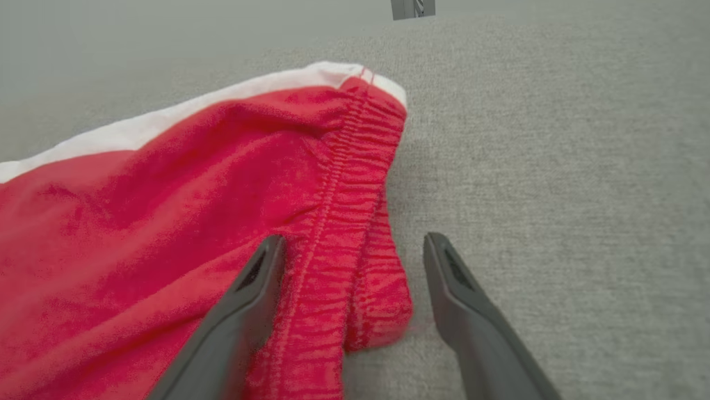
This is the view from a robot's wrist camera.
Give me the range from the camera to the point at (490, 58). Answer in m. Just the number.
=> 0.199
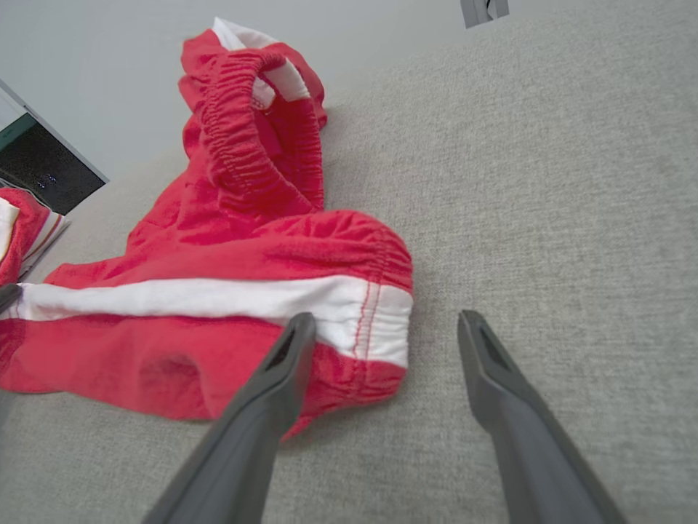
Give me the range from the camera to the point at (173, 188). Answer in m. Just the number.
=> 0.238
